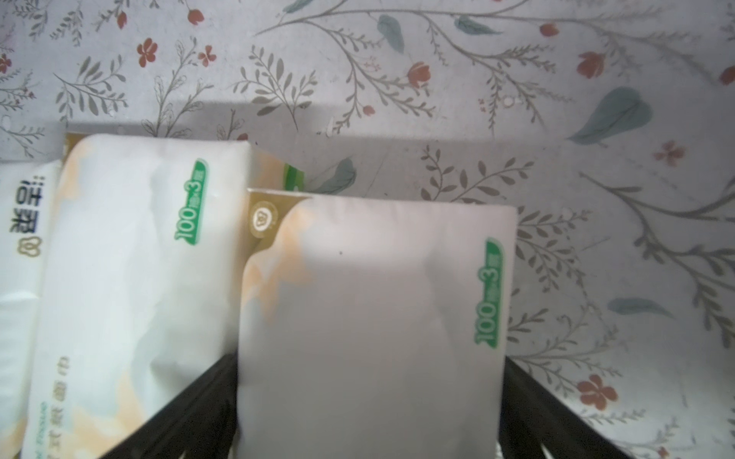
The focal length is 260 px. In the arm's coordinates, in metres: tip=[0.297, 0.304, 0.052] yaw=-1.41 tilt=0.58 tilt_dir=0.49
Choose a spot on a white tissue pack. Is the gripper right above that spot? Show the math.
White tissue pack: pixel (358, 270)
Going straight down, the gripper lands at: (380, 337)
Offset right in the picture ~ 0.002 m
Offset up in the picture ~ 0.036 m
Picture right, in the arm's axes = (cos(yaw), sin(yaw)) = (cos(-1.41), sin(-1.41)) = (0.160, -0.987)
Picture up, in the arm's axes = (-sin(yaw), cos(yaw)) = (0.987, 0.160)
Move = offset right * picture right + offset up * picture up = 0.002 * (0.160, -0.987) + 0.036 * (0.987, 0.160) = (0.036, 0.004) m
Target = tip + move = (0.297, 0.304) + (0.036, 0.004) = (0.333, 0.308) m
Distance to move = sqrt(0.036**2 + 0.004**2) = 0.036 m
Lined up (within 0.02 m)? 0.036 >= 0.02, so no
